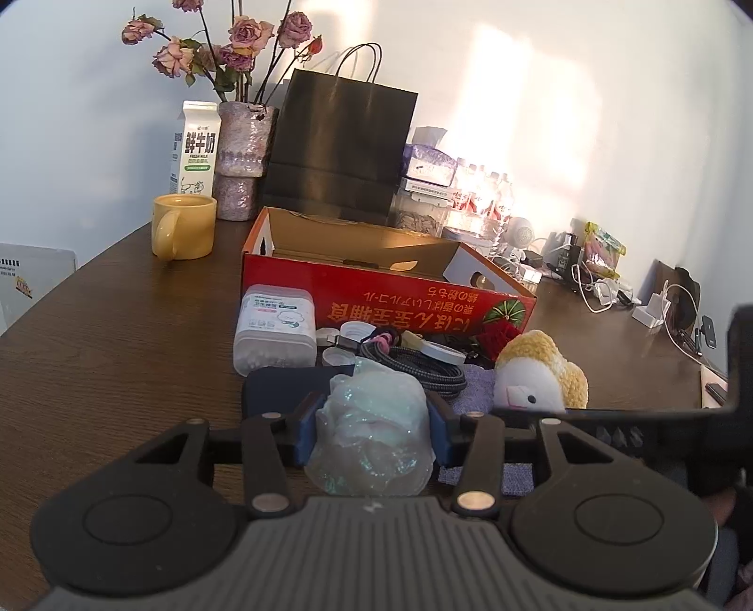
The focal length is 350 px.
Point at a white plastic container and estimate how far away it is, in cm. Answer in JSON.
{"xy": [276, 332], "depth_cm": 24.9}
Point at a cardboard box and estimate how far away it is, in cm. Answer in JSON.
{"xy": [419, 283], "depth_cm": 33.8}
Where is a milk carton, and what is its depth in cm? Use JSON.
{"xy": [197, 132], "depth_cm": 50.1}
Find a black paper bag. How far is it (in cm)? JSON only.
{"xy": [341, 134], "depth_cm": 60.9}
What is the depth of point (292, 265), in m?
0.30
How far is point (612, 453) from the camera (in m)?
0.07
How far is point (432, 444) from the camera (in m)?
0.12
